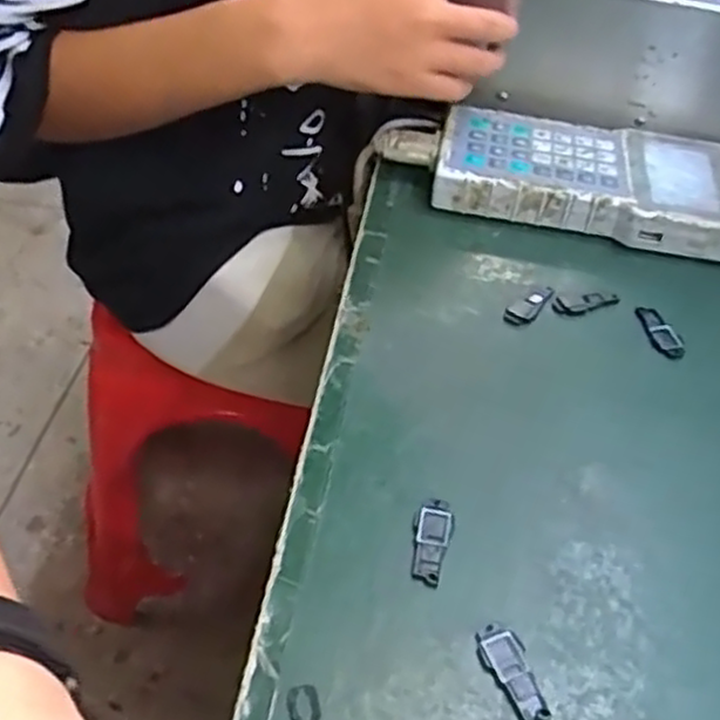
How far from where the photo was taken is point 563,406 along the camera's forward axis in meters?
0.40

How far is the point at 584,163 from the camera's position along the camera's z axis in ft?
1.68

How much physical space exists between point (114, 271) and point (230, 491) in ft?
1.79

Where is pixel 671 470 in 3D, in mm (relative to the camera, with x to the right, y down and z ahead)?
(149, 53, 376)

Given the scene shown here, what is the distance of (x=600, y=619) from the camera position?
322 millimetres

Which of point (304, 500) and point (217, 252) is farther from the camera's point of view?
point (217, 252)

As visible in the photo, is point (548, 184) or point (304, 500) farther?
point (548, 184)

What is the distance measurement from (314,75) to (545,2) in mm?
161

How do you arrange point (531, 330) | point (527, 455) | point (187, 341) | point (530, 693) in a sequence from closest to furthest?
point (530, 693), point (527, 455), point (531, 330), point (187, 341)

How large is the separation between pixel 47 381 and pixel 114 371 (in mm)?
622

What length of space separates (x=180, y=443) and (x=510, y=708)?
0.98 m

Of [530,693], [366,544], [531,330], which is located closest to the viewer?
[530,693]

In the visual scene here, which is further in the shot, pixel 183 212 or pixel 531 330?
pixel 183 212

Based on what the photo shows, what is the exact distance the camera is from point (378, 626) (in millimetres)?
316

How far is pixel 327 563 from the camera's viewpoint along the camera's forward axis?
335 mm

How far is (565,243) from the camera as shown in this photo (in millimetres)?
503

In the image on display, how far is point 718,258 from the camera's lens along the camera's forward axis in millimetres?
487

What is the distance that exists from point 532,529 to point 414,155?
27.4cm

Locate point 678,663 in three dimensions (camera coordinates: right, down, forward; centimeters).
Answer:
(12.5, 11.9, 30.9)

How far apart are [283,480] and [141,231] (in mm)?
572

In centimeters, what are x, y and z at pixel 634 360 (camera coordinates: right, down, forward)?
(15.0, 0.0, 42.9)

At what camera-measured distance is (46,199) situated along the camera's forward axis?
5.080 feet

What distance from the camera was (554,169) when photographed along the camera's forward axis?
505 mm
